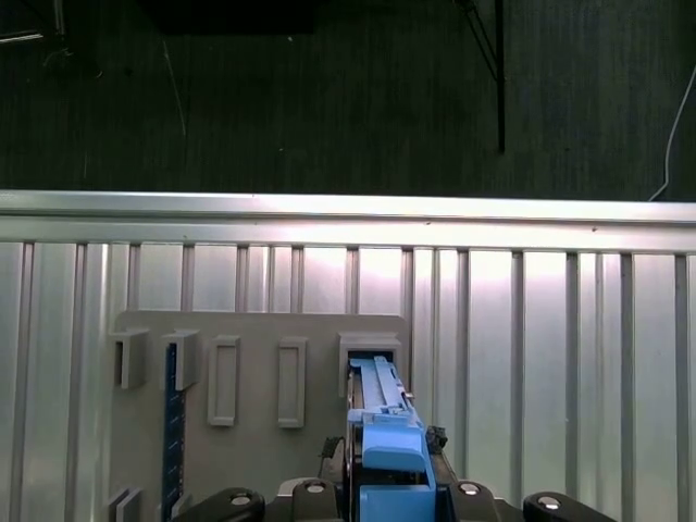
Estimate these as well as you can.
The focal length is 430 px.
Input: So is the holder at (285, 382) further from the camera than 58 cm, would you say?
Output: No.
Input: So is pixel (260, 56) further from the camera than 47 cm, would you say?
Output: Yes.
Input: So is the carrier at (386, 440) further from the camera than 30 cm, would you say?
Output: No.
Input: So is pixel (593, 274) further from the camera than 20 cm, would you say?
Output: Yes.
